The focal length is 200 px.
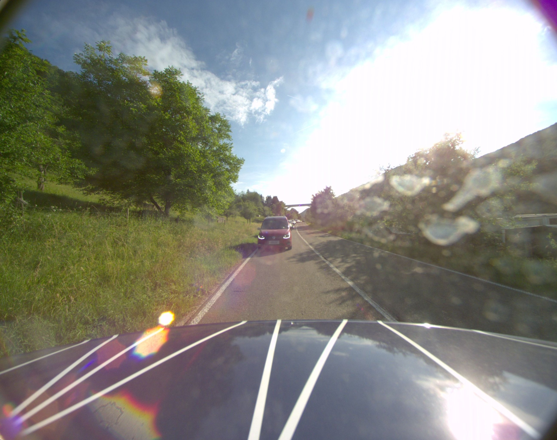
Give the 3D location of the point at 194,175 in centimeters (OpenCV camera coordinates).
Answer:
(-698, -382, 1602)

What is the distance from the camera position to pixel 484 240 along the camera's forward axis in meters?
7.90

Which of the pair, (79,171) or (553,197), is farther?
(553,197)

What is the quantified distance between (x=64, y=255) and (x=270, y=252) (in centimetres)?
732

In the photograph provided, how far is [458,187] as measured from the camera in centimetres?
762

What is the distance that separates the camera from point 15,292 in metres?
3.09

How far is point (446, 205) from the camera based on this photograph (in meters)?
7.52

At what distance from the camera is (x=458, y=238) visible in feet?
26.9

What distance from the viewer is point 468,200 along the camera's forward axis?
289 inches

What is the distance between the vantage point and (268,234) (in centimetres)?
987

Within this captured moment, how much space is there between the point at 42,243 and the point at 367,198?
16.6 m

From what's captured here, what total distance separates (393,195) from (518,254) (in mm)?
11846

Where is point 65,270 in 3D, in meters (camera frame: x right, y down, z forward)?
(-4.87, 1.10, 4.44)

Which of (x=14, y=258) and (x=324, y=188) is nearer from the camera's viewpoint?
(x=14, y=258)

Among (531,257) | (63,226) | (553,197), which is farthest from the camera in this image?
(553,197)

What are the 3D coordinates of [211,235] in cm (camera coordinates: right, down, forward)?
(-458, 91, 1311)

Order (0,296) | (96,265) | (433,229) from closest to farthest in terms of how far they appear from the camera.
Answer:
(0,296)
(96,265)
(433,229)

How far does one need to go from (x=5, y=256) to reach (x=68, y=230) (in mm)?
1609

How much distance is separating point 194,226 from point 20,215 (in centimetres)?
851

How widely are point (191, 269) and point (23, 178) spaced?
5.19 m

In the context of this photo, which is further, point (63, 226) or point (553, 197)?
point (553, 197)

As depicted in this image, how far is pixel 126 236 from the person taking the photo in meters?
6.71

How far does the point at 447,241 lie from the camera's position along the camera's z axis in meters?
8.48
